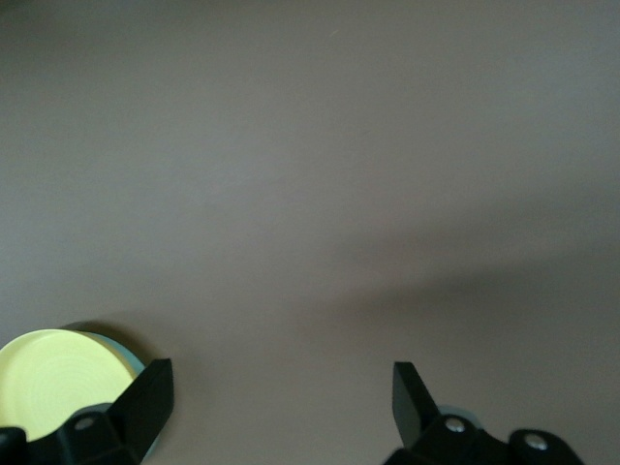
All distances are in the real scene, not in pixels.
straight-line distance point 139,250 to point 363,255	24.5cm
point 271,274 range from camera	39.8cm
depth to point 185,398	42.3cm
